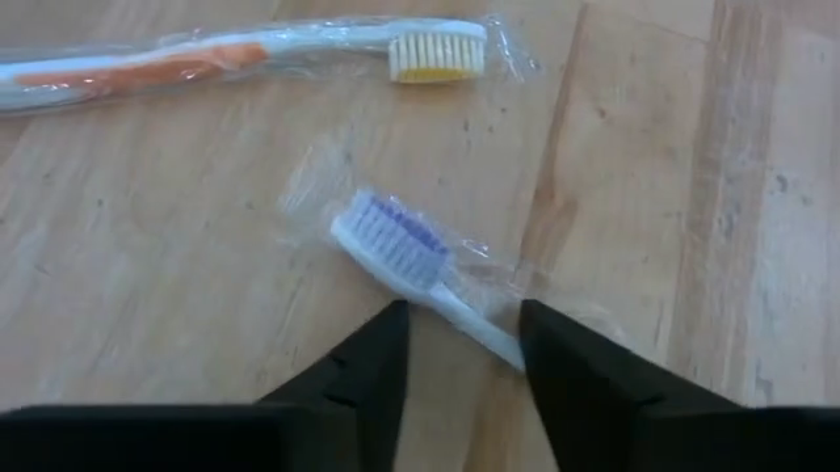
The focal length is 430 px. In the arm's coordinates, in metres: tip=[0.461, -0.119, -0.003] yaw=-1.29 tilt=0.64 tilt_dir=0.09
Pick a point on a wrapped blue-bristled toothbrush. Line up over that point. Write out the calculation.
Wrapped blue-bristled toothbrush: pixel (420, 262)
Spot straight below the gripper: (459, 315)
Gap right in the image ≈ -0.011 m
Gap up in the image ≈ 0.013 m
Image right, in the arm's axes = (cos(yaw), sin(yaw)) = (cos(-1.29), sin(-1.29)) = (0.277, -0.961)
Image up, in the arm's axes = (-sin(yaw), cos(yaw)) = (0.961, 0.277)
Move = gap right × image right + gap up × image up = -0.011 × (0.277, -0.961) + 0.013 × (0.961, 0.277) = (0.009, 0.014) m
Goal = tip + move = (0.461, -0.119) + (0.009, 0.014) = (0.470, -0.105) m
Distance to move = √(0.009² + 0.014²) = 0.017 m
Lined up before the move (within 0.02 m)? 0.017 < 0.02, so yes
